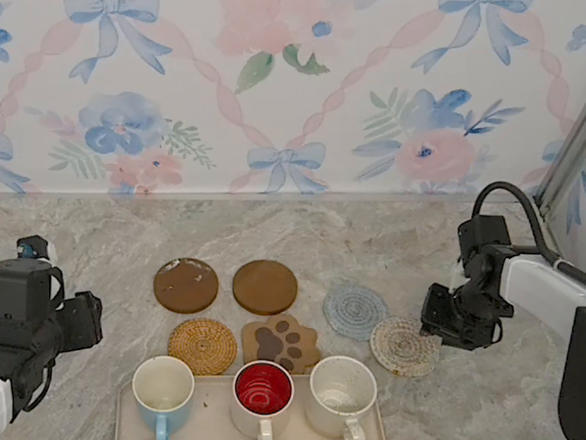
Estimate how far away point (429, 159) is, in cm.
120.3
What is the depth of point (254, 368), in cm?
90.7
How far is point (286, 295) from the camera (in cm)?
108.5
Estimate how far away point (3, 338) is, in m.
0.68
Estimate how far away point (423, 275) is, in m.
1.12
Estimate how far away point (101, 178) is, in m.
1.23
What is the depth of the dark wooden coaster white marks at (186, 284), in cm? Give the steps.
True span ≈ 10.9 cm
Edge pixels: (163, 262), (208, 307)
Span in the image = √((208 − 163)² + (307 − 262)²) = 64 px
Focal length ≈ 650 px
Depth = focal length × true span ÷ span in the image = 650 × 10.9 ÷ 64 = 110.7 cm
